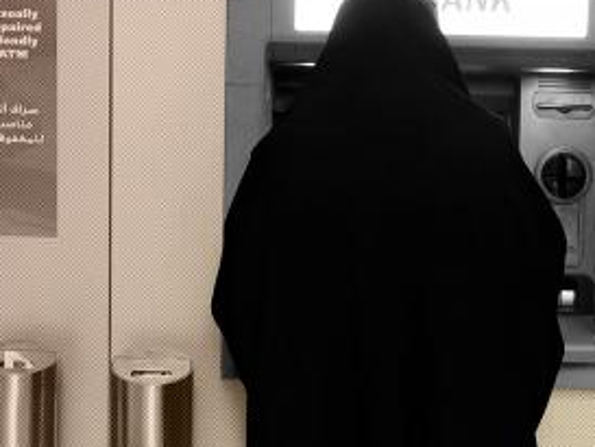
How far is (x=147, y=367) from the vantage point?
271 cm

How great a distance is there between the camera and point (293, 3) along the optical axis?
2.71 meters

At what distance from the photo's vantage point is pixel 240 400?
285cm

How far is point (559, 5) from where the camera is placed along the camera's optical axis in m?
2.73

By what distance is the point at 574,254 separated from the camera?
280cm

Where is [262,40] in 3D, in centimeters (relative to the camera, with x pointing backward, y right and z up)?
(-272, -6, 30)

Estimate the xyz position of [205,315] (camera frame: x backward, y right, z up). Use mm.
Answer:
(-2816, -155, -155)

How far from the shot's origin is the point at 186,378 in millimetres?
2688

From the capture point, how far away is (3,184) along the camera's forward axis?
2749mm

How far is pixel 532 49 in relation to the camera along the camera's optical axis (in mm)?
2718

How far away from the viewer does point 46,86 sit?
272 centimetres
